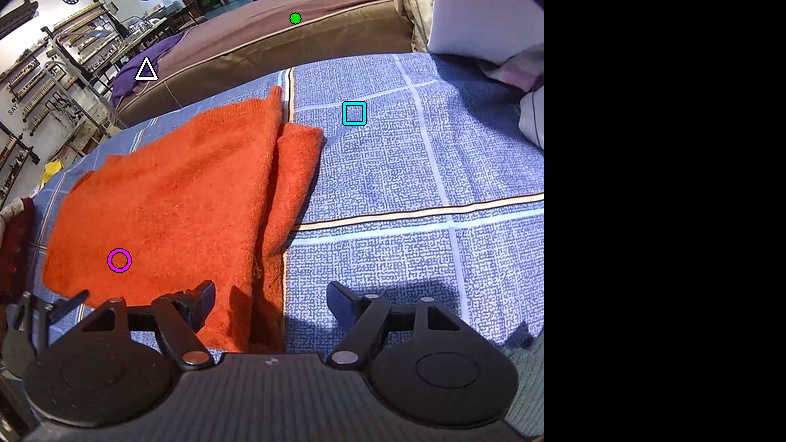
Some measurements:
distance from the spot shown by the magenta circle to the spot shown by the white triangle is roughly 86.0 cm
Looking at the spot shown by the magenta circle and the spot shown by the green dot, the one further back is the spot shown by the green dot.
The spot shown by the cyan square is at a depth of 23.4 cm.
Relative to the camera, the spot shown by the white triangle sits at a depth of 74.4 cm.
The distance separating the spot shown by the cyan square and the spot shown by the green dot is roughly 61.2 cm.
